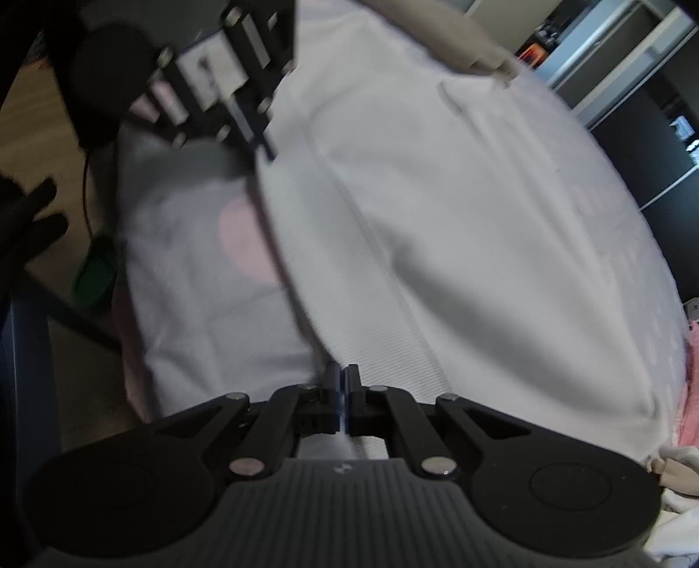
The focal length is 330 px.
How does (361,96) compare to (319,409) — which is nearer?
(319,409)

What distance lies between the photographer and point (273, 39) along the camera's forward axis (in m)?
0.133

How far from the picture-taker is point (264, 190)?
18.2cm

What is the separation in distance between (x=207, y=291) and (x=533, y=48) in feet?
15.166

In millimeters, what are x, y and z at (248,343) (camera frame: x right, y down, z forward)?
(-49, 24, 155)

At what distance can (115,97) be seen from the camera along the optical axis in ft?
0.334

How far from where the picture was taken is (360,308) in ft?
0.573

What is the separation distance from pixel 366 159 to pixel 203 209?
0.383 ft

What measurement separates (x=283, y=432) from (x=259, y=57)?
185mm

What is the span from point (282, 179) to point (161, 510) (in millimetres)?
184

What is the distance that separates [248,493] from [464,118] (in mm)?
393

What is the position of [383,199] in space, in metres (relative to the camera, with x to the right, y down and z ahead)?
(0.023, -0.063, 0.208)

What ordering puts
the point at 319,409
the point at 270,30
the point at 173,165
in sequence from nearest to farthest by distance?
the point at 319,409 → the point at 270,30 → the point at 173,165

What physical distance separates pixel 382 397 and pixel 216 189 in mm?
156

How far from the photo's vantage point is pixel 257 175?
0.619 feet

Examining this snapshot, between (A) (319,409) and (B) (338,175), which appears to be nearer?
(A) (319,409)

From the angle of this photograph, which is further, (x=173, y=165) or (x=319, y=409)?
(x=173, y=165)

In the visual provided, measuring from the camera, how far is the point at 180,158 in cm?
18.1

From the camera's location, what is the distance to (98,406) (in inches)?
17.46

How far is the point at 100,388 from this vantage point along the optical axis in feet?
1.509

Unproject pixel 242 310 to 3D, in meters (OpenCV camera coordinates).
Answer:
(-0.054, 0.008, 0.159)

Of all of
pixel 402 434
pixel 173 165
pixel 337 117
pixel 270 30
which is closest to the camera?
pixel 402 434

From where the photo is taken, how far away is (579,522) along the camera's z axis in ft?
0.110
